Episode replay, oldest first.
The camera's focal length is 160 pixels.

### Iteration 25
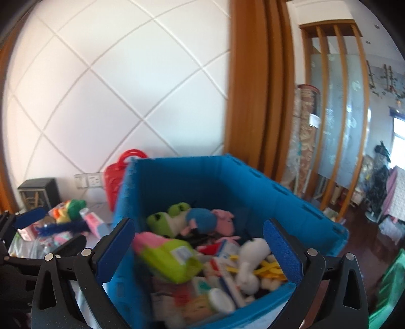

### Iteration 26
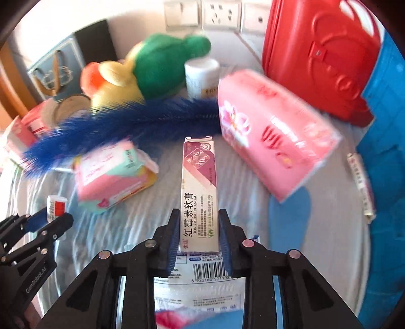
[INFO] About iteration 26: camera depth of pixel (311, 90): 187mm
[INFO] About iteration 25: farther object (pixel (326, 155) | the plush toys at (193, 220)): Pixel (326, 155)
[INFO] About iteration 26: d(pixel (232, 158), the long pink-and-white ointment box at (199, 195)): 82mm
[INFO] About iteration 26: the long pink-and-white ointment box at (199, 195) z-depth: 120mm
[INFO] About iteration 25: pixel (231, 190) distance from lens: 600mm
